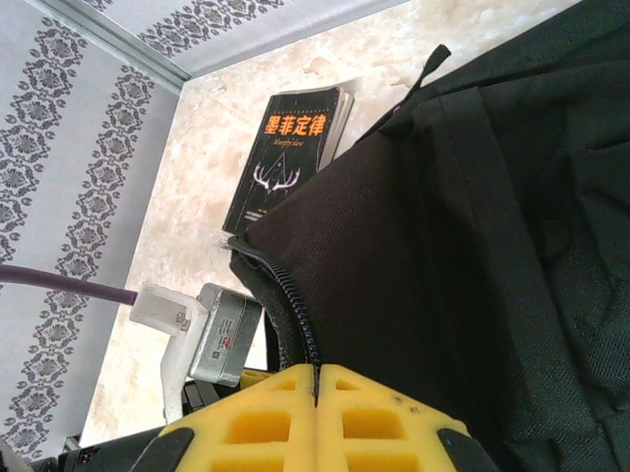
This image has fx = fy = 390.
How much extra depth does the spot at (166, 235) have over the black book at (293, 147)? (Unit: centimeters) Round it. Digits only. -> 17
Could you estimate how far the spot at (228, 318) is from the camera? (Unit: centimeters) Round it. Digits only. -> 18
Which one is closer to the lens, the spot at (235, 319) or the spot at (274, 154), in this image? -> spot at (235, 319)
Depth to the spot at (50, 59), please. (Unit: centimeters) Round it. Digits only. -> 65
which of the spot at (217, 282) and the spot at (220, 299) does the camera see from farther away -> spot at (217, 282)
